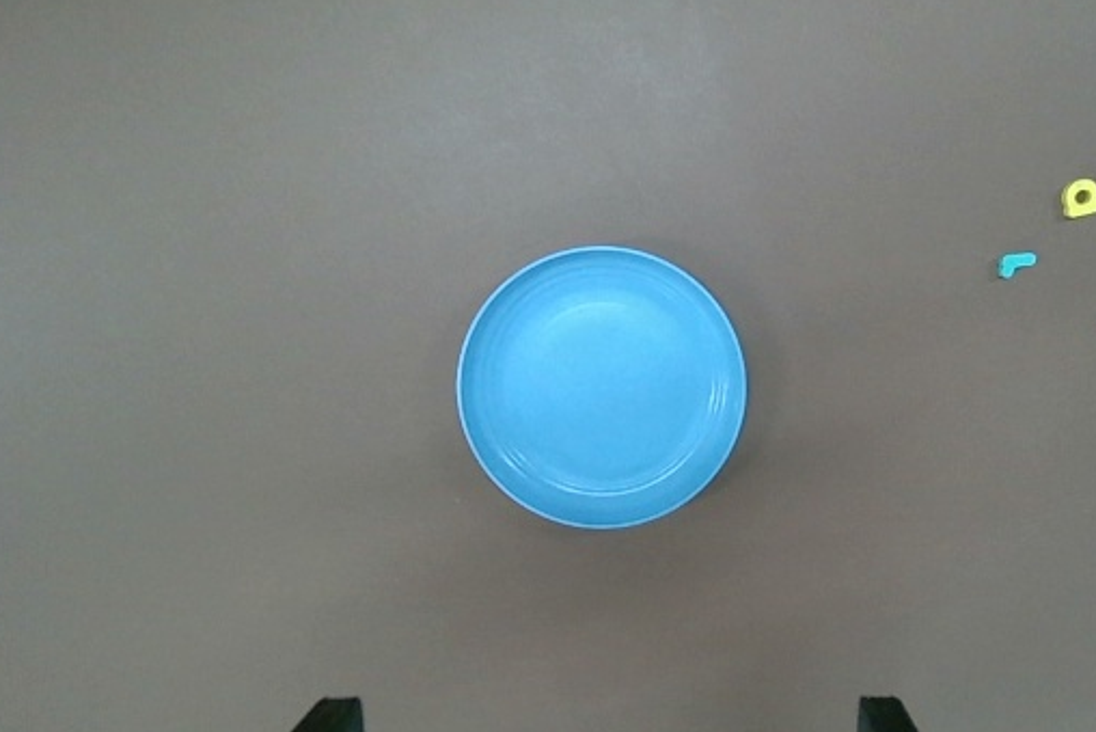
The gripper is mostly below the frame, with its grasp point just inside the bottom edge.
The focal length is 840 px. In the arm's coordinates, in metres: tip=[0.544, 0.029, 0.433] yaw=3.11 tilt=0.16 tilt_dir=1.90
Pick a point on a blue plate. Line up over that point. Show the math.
Blue plate: pixel (600, 361)
Going straight down, the gripper lands at: (616, 342)
Error right in the picture ~ -0.012 m
Error up in the picture ~ -0.013 m
Picture right, in the arm's axes = (cos(yaw), sin(yaw)) = (cos(3.11), sin(3.11)) = (-1.000, 0.032)
Picture up, in the arm's axes = (-sin(yaw), cos(yaw)) = (-0.032, -1.000)
Move = error right * picture right + error up * picture up = -0.012 * (-1.000, 0.032) + (-0.013) * (-0.032, -1.000) = (0.012, 0.013) m
Goal = tip + move = (0.544, 0.029) + (0.012, 0.013) = (0.556, 0.042) m
Distance to move = sqrt(0.012**2 + 0.013**2) = 0.018 m
Lined up already (within 0.02 m)? 0.018 < 0.02, so yes
